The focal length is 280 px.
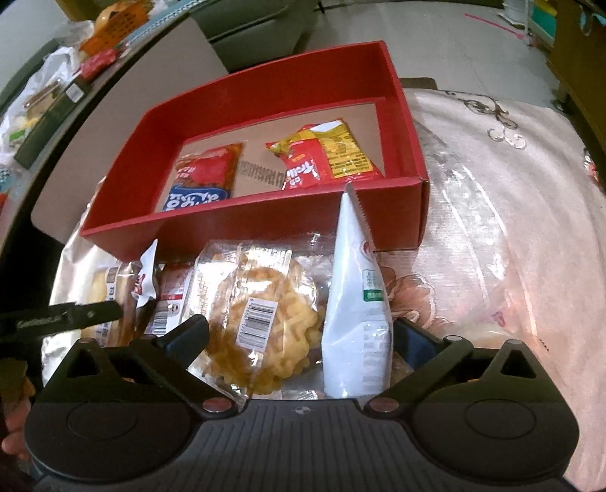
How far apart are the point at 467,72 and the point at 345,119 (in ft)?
2.317

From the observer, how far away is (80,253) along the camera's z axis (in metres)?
0.293

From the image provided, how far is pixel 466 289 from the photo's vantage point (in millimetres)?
154

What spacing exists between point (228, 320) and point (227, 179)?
0.509 feet

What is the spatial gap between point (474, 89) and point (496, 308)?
2.418ft

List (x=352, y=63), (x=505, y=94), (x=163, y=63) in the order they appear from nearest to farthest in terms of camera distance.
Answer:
1. (x=352, y=63)
2. (x=163, y=63)
3. (x=505, y=94)

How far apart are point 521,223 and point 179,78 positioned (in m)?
0.635

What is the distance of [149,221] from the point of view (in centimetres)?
16.9

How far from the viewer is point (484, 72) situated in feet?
1.920

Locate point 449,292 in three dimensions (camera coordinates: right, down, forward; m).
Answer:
(0.090, 0.022, 0.157)

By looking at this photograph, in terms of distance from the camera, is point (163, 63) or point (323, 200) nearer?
point (323, 200)

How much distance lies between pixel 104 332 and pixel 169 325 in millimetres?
99

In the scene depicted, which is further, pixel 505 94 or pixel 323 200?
pixel 505 94

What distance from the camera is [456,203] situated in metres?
0.180

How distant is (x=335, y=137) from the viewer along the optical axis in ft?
0.686

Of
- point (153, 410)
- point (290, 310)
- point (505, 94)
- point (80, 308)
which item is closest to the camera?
point (153, 410)

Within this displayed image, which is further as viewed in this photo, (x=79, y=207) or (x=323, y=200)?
(x=79, y=207)

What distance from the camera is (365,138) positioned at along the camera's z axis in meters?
0.231

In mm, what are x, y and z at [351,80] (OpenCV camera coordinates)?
(48, -174, 237)

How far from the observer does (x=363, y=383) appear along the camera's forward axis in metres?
0.094

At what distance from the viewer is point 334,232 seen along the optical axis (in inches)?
6.37

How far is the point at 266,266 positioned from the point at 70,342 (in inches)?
12.02

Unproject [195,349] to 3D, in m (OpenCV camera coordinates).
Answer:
(-0.046, 0.039, 0.110)
